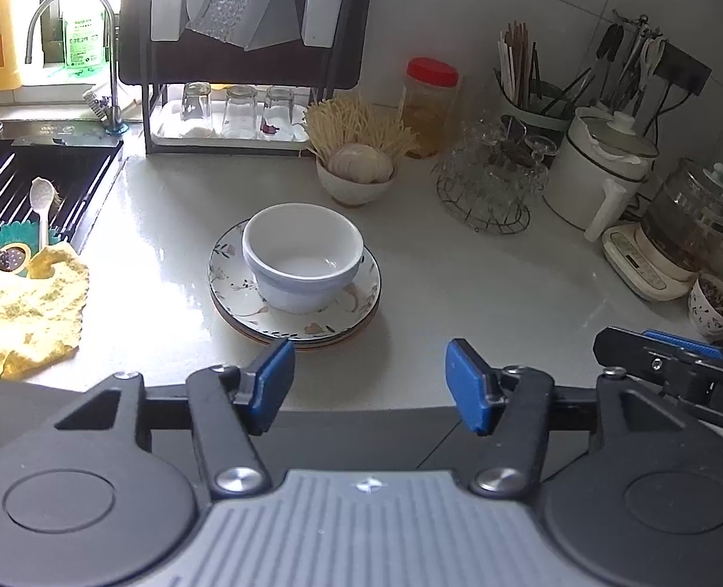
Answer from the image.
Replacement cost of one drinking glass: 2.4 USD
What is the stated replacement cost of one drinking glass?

The stated replacement cost of one drinking glass is 2.4 USD.

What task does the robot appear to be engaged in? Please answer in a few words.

Handling dishes on a kitchen counter.

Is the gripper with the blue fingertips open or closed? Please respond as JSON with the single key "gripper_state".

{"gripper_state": "open"}

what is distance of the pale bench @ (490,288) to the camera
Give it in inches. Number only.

23.2

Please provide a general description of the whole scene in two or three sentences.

The photo shows a kitchen counter with a sink on the left, a rack holding upturned glasses at the back, and various utensils and appliances on the right. A white bowl rests on patterned plates near the centre, and a yellow cloth lies at the left. Black robotic equipment with blue fingertips occupies the foreground.

